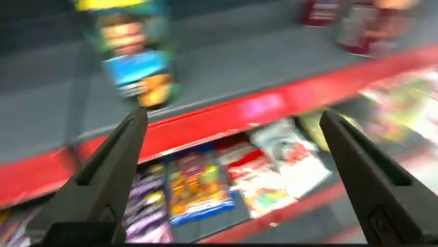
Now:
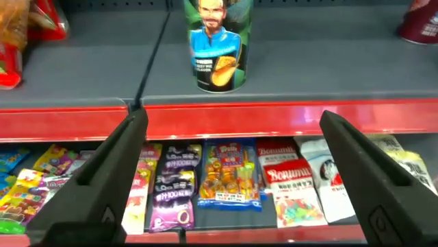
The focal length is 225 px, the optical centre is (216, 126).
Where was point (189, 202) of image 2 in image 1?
[163, 223]
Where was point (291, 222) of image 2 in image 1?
[264, 209]
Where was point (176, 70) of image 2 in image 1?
[109, 99]
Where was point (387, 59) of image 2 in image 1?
[298, 44]
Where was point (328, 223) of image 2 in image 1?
[296, 199]
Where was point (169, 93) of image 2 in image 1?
[108, 124]
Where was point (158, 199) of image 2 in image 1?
[129, 232]
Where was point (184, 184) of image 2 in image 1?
[150, 209]
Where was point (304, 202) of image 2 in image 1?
[271, 187]
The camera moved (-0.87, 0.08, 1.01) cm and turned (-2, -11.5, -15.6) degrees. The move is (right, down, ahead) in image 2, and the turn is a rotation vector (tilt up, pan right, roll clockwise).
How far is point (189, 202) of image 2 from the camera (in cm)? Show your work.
Match in image 1: (163, 223)
Lens distortion: small
With the camera's turn undone = (163, 223) rotated by (2, 11.5, 15.6) degrees = (187, 200)
Parallax in x = 187 - 189 = -2 px, too small to triangulate
Depth by eye ≈ 56.1 cm
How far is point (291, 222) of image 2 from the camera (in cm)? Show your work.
Match in image 1: (264, 209)
Lens distortion: small
With the camera's turn undone = (264, 209) rotated by (2, 11.5, 15.6) degrees = (288, 221)
Parallax in x = 288 - 291 = -3 px, too small to triangulate
Depth by eye ≈ 53.6 cm
